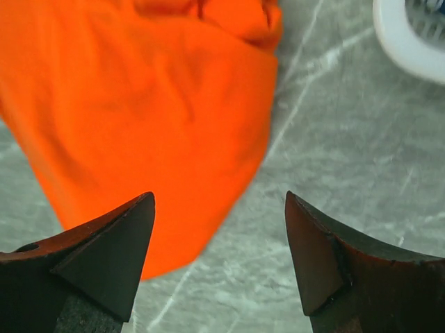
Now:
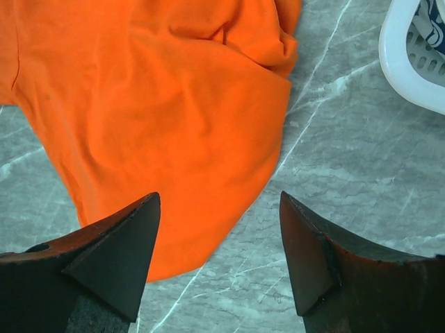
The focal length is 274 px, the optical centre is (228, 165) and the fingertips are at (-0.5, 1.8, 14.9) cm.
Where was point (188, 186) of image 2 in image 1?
[174, 180]
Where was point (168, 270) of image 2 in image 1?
[160, 266]
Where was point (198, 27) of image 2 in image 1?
[168, 0]
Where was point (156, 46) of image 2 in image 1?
[122, 24]
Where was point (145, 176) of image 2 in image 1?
[126, 172]
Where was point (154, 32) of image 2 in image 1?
[117, 8]
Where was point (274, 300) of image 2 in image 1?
[272, 290]
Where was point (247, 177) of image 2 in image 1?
[237, 166]
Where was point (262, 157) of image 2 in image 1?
[251, 143]
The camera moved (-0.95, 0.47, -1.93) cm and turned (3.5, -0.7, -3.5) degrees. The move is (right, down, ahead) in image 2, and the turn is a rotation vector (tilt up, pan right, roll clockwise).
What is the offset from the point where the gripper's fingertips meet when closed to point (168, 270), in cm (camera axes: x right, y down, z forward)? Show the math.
Match in image 1: (160, 266)
Lens distortion: small
With the camera's turn undone = (160, 266) rotated by (-3.5, 0.7, 3.5) degrees = (155, 281)
Parallax in x = 155 − 168 = -13 px
Pixels from centre = 155 − 228 = -73 px
Depth = (focal length × move right − pixels from centre × move ahead) / parallax = (274 × (-0.95) − (-73) × (-1.93)) / (-13) = (-260.3 − 140.89) / (-13) = -401.19 / (-13) = 30.9 cm
Right of the camera = (x − centre x) × depth / focal length = (168 − 228) × 30.9 / 274 = -6.8 cm
Down from the camera = (y − centre y) × depth / focal length = (270 − 165) × 30.9 / 274 = 11.8 cm
From the fingertips = (right, down, depth) − fingertips = (-6.8, 11.8, 30.9) − (-0.5, 1.8, 14.9) = (-6.3, 10.0, 16.0) cm
Would the fingertips close on that exact spot? no
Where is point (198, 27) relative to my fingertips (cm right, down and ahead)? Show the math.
Match in image 1: (168, 0)
Lens distortion: small
With the camera's turn undone = (168, 0) rotated by (-3.5, 0.7, 3.5) degrees = (183, 19)
Parallax in x = 183 − 198 = -15 px
Pixels from centre = 183 − 228 = -45 px
Depth = (focal length × move right − pixels from centre × move ahead) / parallax = (274 × (-0.95) − (-45) × (-1.93)) / (-15) = (-260.3 − 86.85) / (-15) = -347.15 / (-15) = 23.1 cm
Right of the camera = (x − centre x) × depth / focal length = (198 − 228) × 23.1 / 274 = -2.5 cm
Down from the camera = (y − centre y) × depth / focal length = (27 − 165) × 23.1 / 274 = -11.6 cm
From the fingertips = (right, down, depth) − fingertips = (-2.5, -11.6, 23.1) − (-0.5, 1.8, 14.9) = (-2.0, -13.4, 8.2) cm
Would the fingertips close on that exact spot? no
